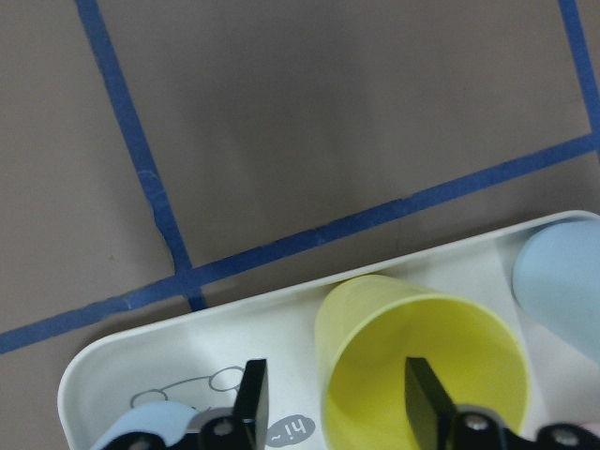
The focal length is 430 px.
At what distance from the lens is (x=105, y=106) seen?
211mm

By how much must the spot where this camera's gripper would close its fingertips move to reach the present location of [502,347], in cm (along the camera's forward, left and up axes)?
(0.3, -6.2, 1.2)

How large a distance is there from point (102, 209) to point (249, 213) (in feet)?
0.237

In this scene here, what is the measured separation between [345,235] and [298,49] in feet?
0.322

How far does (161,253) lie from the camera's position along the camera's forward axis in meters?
0.220

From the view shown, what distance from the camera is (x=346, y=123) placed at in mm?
225

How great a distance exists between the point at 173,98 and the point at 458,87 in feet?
0.484

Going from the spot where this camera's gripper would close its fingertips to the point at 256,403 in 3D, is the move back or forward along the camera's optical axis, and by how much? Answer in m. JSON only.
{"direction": "back", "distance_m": 0.034}

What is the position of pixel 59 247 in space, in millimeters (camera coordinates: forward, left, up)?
(214, 120, -10)

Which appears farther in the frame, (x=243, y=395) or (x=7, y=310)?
(x=7, y=310)

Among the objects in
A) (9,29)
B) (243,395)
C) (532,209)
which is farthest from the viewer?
(532,209)

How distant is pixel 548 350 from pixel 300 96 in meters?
0.196

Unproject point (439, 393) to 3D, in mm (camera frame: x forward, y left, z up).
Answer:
(129, -40, -49)

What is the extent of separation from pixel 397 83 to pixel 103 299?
0.612 feet

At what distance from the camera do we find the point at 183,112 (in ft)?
0.705

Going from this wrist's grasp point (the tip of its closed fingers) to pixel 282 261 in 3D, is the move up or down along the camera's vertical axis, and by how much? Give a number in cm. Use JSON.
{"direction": "up", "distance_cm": 4.0}

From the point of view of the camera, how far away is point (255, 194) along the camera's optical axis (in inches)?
8.77

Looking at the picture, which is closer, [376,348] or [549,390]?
[376,348]

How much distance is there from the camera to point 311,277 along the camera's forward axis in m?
0.230

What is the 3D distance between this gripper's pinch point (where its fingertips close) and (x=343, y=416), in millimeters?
29

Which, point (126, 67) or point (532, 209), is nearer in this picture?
point (126, 67)

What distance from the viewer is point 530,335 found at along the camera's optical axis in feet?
0.796

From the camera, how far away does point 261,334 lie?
227 millimetres

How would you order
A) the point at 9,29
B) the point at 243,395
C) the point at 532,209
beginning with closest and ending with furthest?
the point at 243,395, the point at 9,29, the point at 532,209

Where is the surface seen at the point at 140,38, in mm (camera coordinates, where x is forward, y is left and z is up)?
(210, 78, 91)

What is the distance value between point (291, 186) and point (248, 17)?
86 mm

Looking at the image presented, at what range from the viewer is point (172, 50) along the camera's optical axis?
21.2cm
